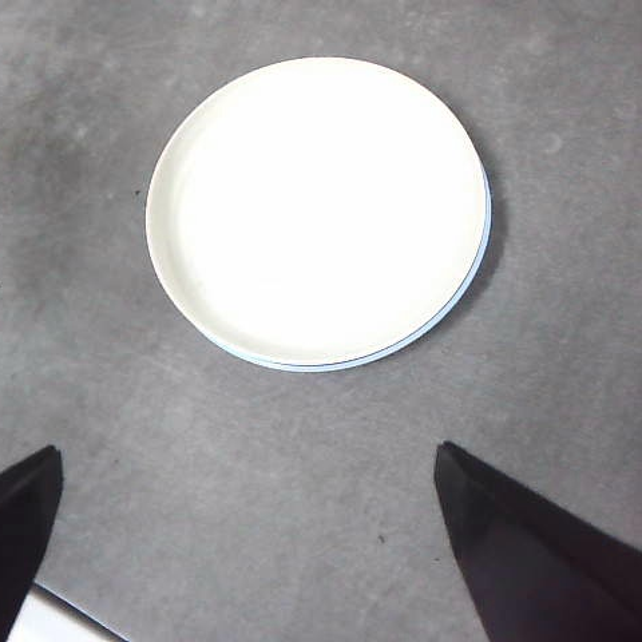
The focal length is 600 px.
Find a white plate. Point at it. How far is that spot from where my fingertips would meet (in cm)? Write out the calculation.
Where the fingertips would meet: pixel (253, 463), depth ~ 12.3 cm
White plate: pixel (320, 203), depth ~ 39.2 cm
Ahead = object depth - fingertip depth = 39.2 - 12.3 = 26.9 cm
Right of the fingertips ~ 4.6 cm
Down from the fingertips ~ -10.5 cm
Distance = sqrt(ahead**2 + right**2 + down**2) = sqrt(26.9**2 + 4.6**2 + (-10.5)**2) = 29.2 cm
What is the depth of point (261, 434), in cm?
35.4
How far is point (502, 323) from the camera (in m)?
0.34
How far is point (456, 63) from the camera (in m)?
0.41
